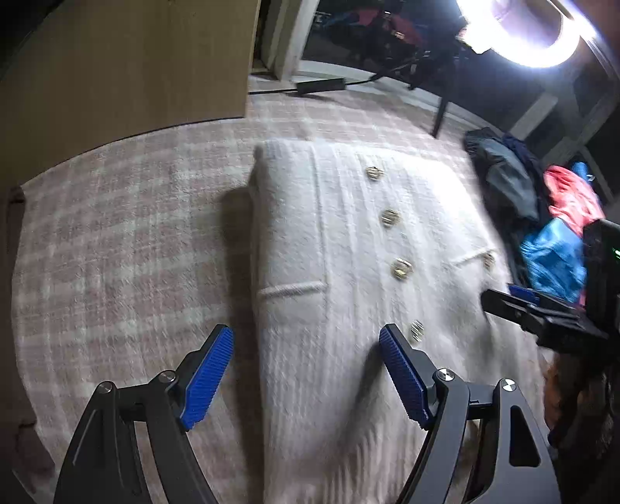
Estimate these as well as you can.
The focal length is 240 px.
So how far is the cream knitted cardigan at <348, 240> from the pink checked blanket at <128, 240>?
15.1 cm
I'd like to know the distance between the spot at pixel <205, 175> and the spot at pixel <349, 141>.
15.8 cm
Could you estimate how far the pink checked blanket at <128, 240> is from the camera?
13.6 cm
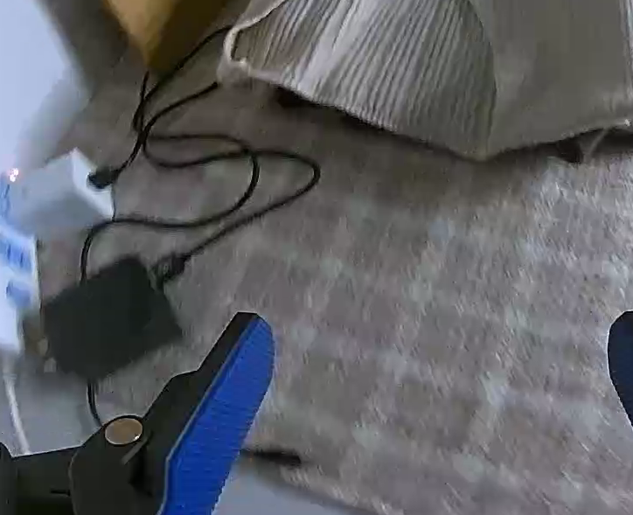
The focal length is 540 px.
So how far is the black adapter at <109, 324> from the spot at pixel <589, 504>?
28.1 cm
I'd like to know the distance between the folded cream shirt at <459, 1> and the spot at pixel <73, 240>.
30.8 cm
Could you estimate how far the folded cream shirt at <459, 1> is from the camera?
29.7 cm
